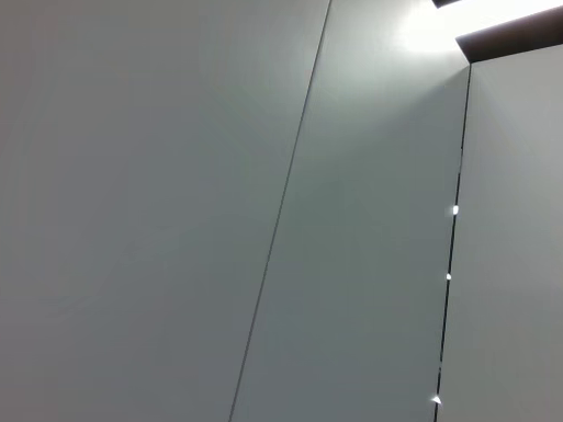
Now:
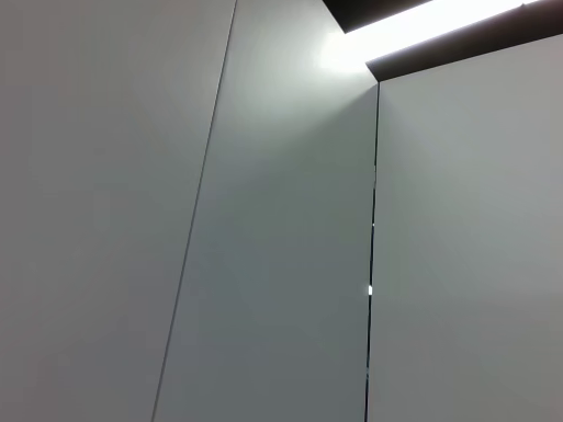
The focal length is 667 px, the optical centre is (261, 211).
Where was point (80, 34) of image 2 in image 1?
[187, 12]
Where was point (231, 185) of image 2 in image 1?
[319, 164]
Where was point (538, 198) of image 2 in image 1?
out of view
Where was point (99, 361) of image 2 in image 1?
[191, 325]
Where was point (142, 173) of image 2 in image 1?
[237, 149]
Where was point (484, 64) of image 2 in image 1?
out of view
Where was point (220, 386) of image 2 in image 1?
[299, 359]
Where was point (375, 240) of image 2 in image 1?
[457, 226]
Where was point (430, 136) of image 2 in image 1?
[522, 122]
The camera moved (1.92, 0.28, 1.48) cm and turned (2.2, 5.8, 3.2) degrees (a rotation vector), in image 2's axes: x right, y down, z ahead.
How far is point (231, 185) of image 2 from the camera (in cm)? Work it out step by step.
Match in image 1: (319, 164)
Lens distortion: small
Without the rotation = (319, 164) rotated by (-2.2, -5.8, -3.2) degrees = (249, 189)
Shift in x = 249 - 231 = 18 px
Pixels from centre = 249 - 261 = -12 px
Depth = (focal length · move right - pixels from centre · move ahead) / shift = (667 · 1.92 - (-12) · 1.48) / 18 = (1280.64 - (-17.76)) / 18 = 1298.4 / 18 = 72.1 cm
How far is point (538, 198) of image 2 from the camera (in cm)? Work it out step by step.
Match in image 1: out of view, so can't triangulate
Estimated depth ≈ 88.8 cm
